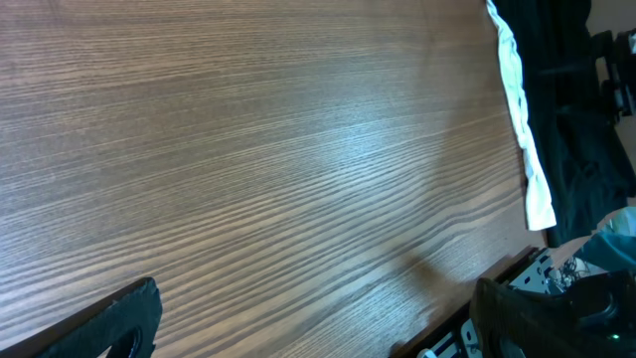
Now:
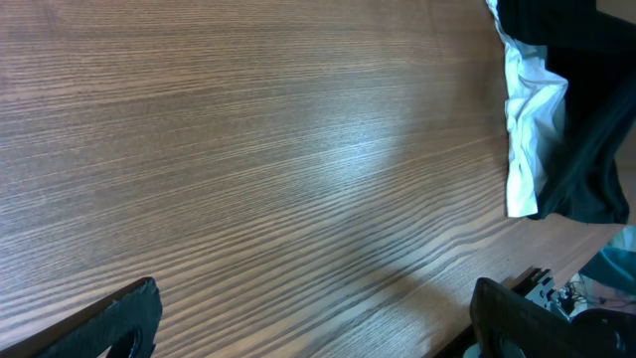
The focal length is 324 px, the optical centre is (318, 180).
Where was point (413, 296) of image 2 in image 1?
[412, 273]
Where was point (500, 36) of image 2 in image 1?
[493, 19]
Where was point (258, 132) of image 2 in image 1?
[255, 114]
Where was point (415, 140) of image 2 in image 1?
[410, 122]
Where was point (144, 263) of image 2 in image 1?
[149, 237]
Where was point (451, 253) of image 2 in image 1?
[448, 231]
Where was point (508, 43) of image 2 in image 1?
[501, 26]
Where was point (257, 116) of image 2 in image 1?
[254, 99]
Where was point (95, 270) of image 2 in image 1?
[103, 244]
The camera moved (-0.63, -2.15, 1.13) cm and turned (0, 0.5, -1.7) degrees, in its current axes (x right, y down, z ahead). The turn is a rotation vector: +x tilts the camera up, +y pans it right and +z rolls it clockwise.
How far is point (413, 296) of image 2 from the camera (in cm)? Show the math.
In image 1: (412, 273)
Lens distortion: small
Corrected for the turn = (412, 273) rotated by (0, -0.5, 1.7) degrees = (406, 275)
Disparity in y = 275 - 296 = -21 px
Pixels from centre = 275 - 180 = 95 px
Depth = (focal length * move down - pixels from centre * move ahead) / disparity = (324 * (-2.15) - 95 * 1.13) / (-21) = (-696.6 - 107.35) / (-21) = -803.95 / (-21) = 38.3 cm
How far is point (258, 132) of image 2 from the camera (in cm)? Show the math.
In image 1: (255, 114)
Lens distortion: small
Corrected for the turn = (255, 114) rotated by (0, -0.5, 1.7) degrees = (254, 112)
Disparity in y = 112 - 132 = -20 px
Pixels from centre = 112 - 180 = -68 px
Depth = (focal length * move down - pixels from centre * move ahead) / disparity = (324 * (-2.15) - (-68) * 1.13) / (-20) = (-696.6 - (-76.84)) / (-20) = -619.76 / (-20) = 31.0 cm
